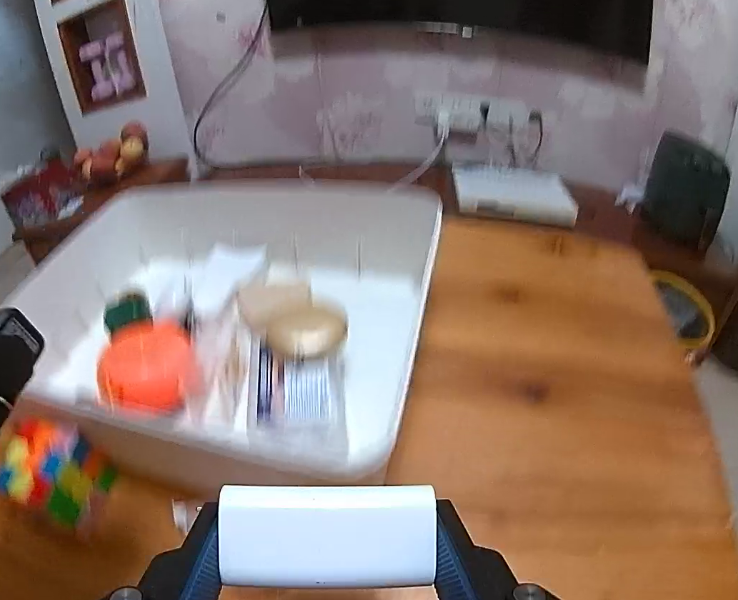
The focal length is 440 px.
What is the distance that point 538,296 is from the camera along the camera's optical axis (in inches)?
15.02

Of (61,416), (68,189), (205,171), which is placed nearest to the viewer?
(61,416)

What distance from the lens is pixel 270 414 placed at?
242 millimetres

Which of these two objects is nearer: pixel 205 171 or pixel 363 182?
pixel 363 182

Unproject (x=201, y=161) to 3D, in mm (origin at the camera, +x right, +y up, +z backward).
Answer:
(-564, 510, -1419)

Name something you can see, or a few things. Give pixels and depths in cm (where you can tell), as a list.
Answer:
- colourful cube (55, 471): 18.8 cm
- bin (409, 350)
- round wooden table (537, 436): 26.8 cm

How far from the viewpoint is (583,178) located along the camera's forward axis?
4.255 feet

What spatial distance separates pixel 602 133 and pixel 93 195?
1556 millimetres

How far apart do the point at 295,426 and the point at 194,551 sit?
0.161 m

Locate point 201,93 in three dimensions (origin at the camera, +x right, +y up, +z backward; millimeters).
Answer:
(-521, 710, -1278)

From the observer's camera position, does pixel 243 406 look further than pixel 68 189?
No

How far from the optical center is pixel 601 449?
25.8 cm

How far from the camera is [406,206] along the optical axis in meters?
0.345

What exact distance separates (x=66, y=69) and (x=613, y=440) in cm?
167.8

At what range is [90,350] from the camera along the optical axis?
33.8cm

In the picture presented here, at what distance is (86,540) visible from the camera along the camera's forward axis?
0.204m

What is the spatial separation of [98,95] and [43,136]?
1.365m

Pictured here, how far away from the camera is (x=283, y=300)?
33.8cm
